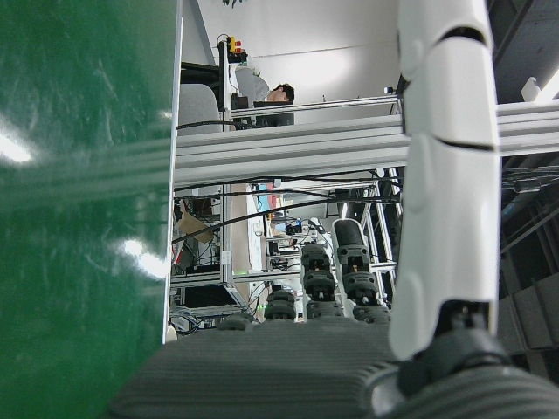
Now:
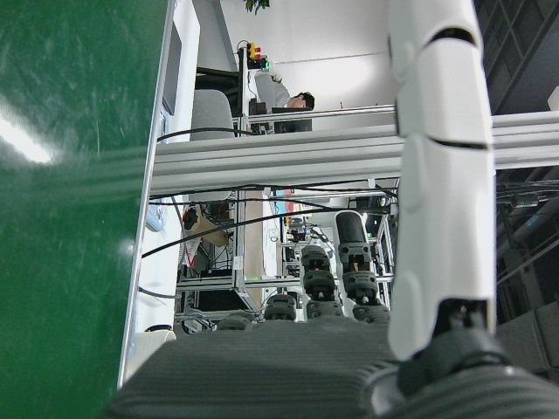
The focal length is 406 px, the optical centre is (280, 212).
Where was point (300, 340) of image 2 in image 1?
on the gripper
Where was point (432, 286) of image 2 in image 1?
on the gripper
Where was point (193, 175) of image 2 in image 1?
[197, 169]
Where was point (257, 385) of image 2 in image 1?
on the gripper
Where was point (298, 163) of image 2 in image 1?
[304, 155]
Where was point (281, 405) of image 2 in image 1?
on the gripper
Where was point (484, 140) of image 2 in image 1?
on the gripper
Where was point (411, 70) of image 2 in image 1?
on the gripper
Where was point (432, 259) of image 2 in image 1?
on the gripper
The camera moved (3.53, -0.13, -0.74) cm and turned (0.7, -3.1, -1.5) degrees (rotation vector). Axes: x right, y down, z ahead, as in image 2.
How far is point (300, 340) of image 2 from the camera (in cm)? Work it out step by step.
Same point in image 1: it moves with the camera, so can't triangulate
Estimated depth ≈ 9.0 cm
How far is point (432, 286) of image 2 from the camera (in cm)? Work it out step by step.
Same point in image 1: it moves with the camera, so can't triangulate
Estimated depth ≈ 6.4 cm
